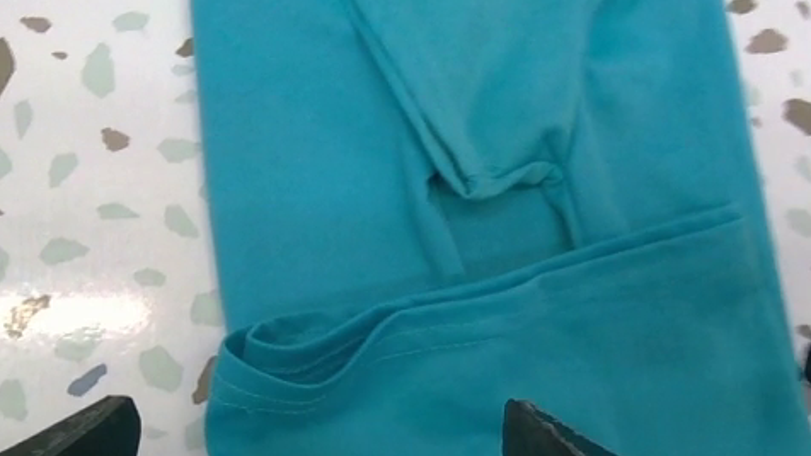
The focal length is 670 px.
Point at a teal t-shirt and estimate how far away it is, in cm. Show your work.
Position in the image: (486, 188)
Endpoints: (226, 305), (777, 279)
Size in pixels = sqrt((777 - 226)^2 + (305 - 279)^2) = 552 px
True size: about 22.8 cm
Depth = focal length * true size / size in pixels = 670 * 22.8 / 552 = 27.7 cm
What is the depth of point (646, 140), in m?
0.280
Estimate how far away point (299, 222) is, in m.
0.258
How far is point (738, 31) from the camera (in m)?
0.299
